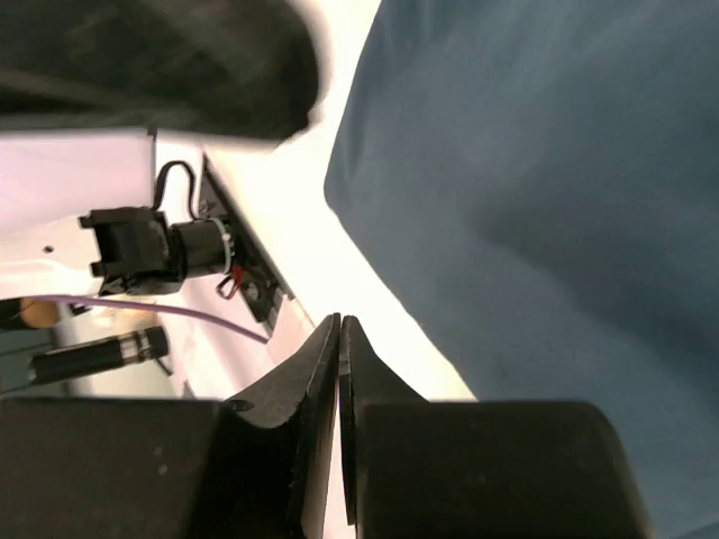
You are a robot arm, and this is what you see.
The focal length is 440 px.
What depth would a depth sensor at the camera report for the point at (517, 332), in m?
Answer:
0.199 m
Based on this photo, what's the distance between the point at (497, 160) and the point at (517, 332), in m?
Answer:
0.078 m
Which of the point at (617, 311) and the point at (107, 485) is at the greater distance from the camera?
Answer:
The point at (617, 311)
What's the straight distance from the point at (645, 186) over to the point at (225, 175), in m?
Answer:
0.440 m
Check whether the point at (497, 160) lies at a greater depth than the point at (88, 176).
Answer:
No
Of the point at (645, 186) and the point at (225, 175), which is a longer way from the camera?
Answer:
The point at (225, 175)
